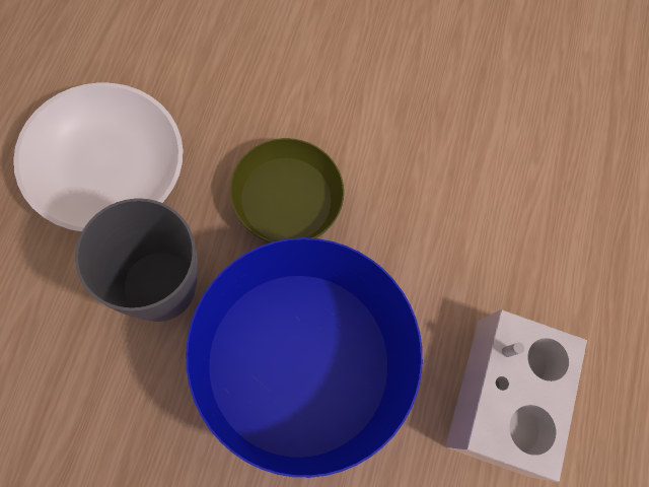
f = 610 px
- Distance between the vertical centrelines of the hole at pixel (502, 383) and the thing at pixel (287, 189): 18.3 cm
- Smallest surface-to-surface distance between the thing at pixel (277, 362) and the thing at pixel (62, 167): 7.4 cm
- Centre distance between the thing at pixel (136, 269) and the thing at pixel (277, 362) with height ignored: 10.6 cm
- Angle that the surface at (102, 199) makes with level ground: 0°
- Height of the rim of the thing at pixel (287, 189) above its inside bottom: 1.7 cm
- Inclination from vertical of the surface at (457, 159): 90°
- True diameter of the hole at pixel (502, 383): 0.8 cm
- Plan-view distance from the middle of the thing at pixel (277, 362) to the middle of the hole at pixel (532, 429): 14.2 cm
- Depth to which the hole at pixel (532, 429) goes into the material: 2.4 cm
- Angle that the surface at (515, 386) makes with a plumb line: 90°
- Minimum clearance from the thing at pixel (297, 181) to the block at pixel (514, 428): 11.9 cm
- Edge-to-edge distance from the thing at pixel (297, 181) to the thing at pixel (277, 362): 1.5 cm
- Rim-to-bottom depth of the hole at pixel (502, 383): 1.5 cm
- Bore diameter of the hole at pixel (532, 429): 2.8 cm
